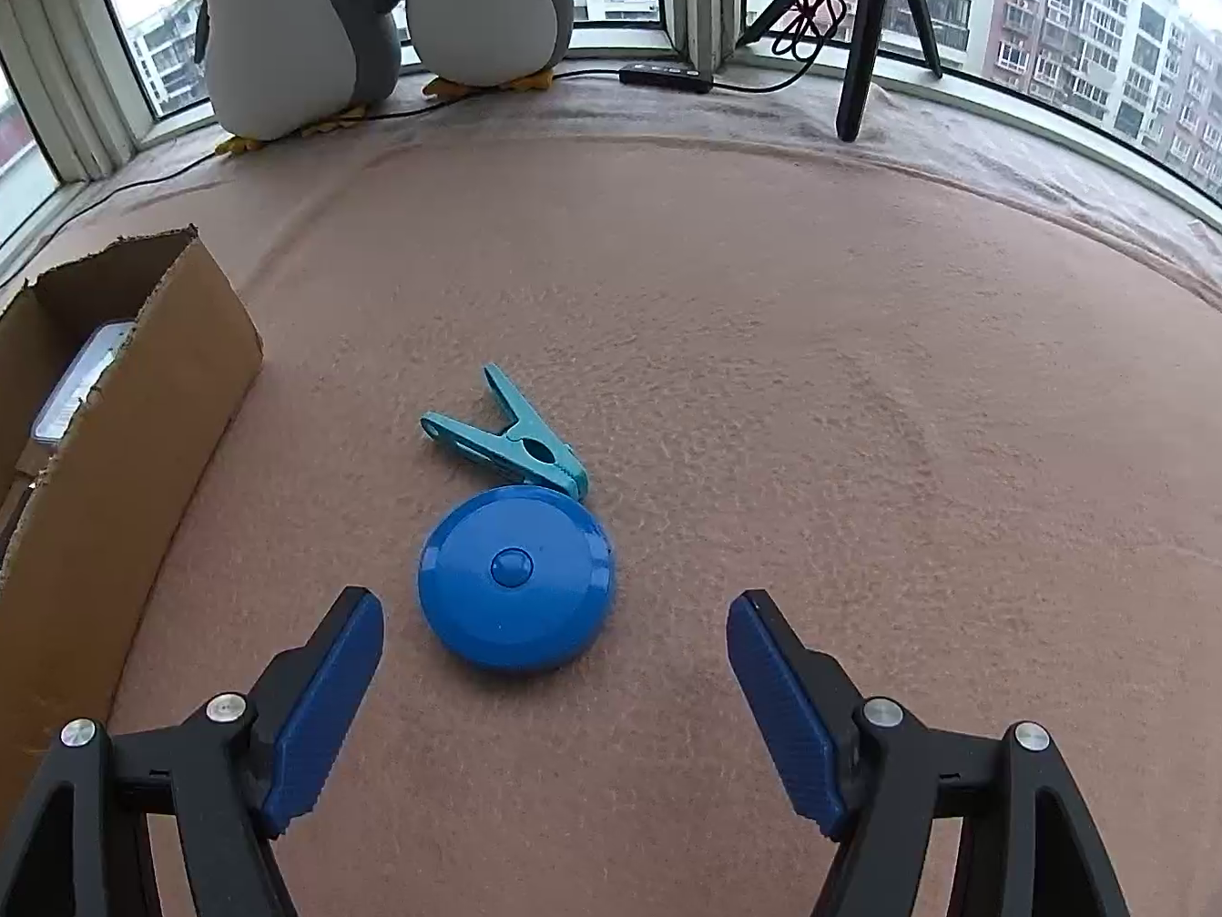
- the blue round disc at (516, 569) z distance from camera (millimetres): 135
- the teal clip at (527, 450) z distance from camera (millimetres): 161
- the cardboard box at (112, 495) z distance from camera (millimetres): 132
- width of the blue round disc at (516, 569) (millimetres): 49
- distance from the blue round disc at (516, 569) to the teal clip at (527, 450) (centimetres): 3.9
